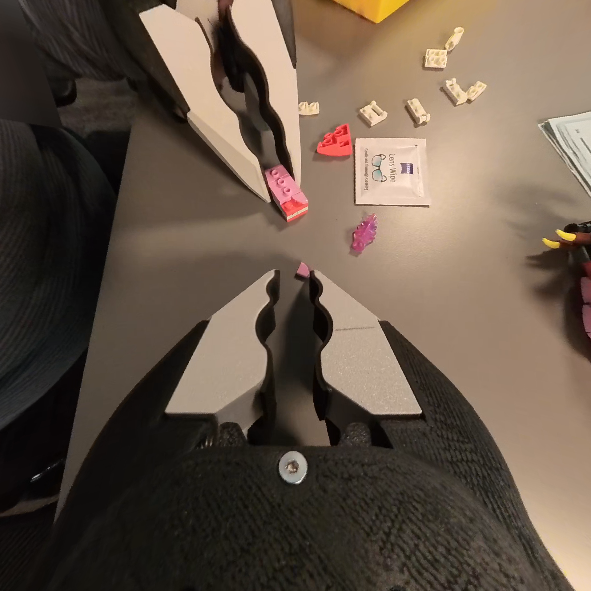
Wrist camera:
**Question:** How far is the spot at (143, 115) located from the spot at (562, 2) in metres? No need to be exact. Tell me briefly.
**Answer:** Around 0.38 meters, point to point.

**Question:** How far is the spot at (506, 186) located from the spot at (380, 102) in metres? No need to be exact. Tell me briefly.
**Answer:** Around 0.11 meters, point to point.

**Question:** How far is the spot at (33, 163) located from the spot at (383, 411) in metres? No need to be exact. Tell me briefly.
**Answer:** Around 0.28 meters, point to point.

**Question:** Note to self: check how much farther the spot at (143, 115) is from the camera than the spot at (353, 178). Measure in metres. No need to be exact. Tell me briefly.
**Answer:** It's 0.03 meters deeper.

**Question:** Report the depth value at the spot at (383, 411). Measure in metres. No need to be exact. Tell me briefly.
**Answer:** Depth: 0.06 meters.

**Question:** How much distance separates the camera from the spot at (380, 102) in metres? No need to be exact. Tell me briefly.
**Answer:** Somewhere near 0.20 meters.

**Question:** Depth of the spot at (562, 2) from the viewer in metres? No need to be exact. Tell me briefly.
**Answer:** It's roughly 0.22 meters from the lens.

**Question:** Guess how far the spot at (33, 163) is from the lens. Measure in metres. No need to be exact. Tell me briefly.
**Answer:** Roughly 0.19 meters from the viewpoint.

